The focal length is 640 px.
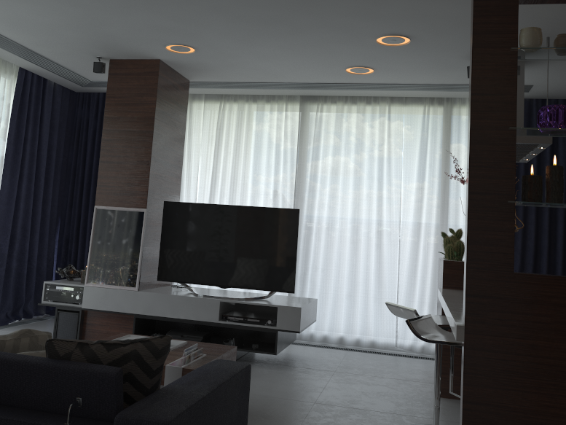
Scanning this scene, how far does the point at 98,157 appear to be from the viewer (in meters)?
7.27

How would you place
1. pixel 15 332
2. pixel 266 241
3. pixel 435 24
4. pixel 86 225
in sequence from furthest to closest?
pixel 86 225
pixel 266 241
pixel 435 24
pixel 15 332

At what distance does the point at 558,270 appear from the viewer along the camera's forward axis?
6224mm

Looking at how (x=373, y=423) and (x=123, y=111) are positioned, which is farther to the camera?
(x=123, y=111)

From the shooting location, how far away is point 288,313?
524 cm

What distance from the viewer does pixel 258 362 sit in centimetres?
550

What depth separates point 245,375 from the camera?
9.17 feet

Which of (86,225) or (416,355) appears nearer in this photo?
(416,355)

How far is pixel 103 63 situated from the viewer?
18.8 feet

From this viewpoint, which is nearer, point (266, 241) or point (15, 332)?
point (15, 332)

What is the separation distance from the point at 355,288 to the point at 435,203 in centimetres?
117

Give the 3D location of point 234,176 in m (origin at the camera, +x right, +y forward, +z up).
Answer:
(-0.53, 6.97, 0.39)

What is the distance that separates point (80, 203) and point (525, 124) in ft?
15.8

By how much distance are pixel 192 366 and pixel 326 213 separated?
3539 millimetres

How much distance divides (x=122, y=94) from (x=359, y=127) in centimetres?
247

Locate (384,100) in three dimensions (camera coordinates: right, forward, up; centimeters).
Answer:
(105, 667, 117)

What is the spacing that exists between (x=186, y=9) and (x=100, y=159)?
6.36 feet

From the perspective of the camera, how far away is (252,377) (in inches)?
194

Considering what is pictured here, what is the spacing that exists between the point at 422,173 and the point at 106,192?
10.2 feet

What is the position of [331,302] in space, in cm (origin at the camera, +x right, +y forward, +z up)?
(49, 674, -91)

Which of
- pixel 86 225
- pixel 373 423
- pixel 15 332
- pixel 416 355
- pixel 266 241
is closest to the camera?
pixel 15 332

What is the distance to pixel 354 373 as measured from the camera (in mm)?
5365

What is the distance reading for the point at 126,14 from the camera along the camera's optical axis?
4457mm
